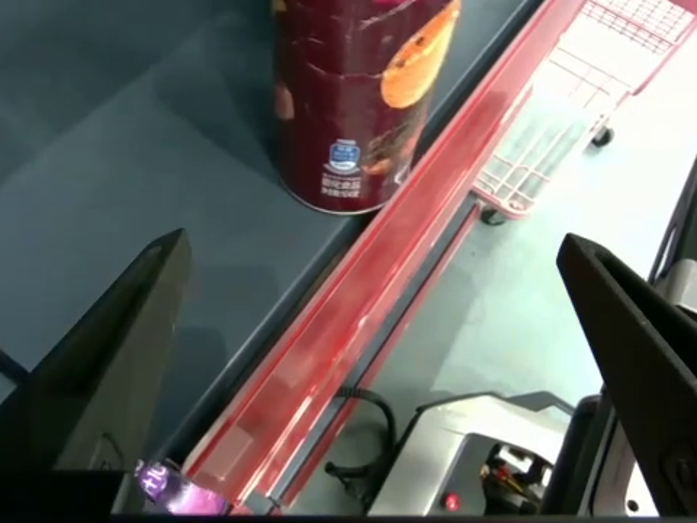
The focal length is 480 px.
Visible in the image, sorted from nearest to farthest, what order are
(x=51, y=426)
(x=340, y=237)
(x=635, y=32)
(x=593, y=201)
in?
(x=51, y=426)
(x=340, y=237)
(x=635, y=32)
(x=593, y=201)

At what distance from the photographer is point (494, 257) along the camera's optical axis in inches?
51.87

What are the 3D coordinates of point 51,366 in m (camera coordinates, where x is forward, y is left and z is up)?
(0.082, 0.051, -0.018)

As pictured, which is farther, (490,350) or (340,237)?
(490,350)

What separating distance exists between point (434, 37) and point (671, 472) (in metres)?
0.133

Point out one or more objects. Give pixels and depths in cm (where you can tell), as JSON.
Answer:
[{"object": "standing can", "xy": [349, 100], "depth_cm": 16.6}, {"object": "wire cart", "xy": [575, 87]}]

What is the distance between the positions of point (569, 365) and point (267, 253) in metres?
1.188

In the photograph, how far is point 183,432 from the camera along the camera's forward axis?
0.580ft

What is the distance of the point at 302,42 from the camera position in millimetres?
153

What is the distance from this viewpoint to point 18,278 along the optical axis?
0.649 feet

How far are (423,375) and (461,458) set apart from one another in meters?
0.266

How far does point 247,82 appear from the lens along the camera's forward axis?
0.260 m

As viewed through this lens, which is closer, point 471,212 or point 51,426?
point 51,426

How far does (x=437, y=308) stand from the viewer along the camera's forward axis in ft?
4.014

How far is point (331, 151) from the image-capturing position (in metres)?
0.189

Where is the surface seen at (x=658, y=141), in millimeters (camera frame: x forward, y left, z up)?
(1607, -1027, 397)

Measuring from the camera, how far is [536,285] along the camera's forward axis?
4.263 ft

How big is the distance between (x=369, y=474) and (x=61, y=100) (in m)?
0.928
